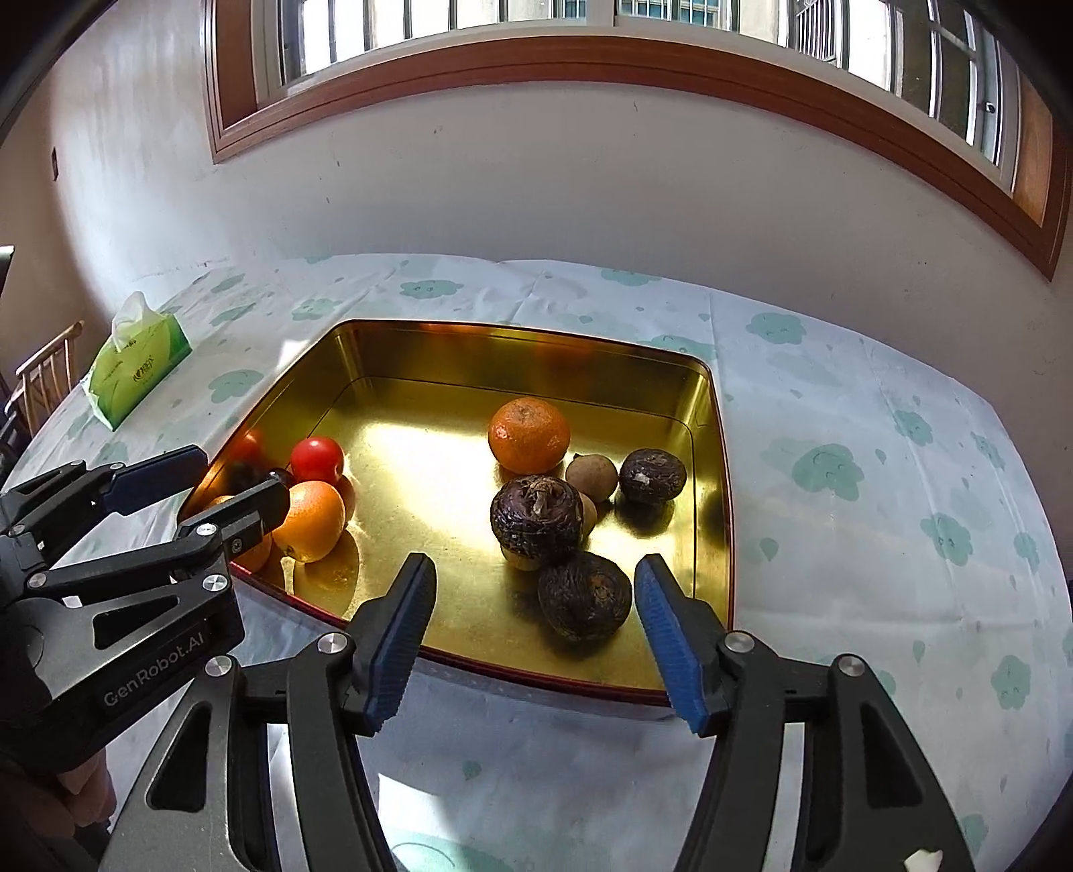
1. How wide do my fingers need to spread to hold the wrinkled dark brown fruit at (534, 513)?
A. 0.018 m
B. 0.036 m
B. 0.036 m
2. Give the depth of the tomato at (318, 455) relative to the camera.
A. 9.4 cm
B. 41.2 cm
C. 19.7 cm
C. 19.7 cm
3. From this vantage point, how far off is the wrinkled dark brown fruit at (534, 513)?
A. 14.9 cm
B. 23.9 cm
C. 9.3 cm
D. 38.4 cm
A. 14.9 cm
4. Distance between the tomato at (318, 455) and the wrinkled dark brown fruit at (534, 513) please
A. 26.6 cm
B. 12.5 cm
B. 12.5 cm
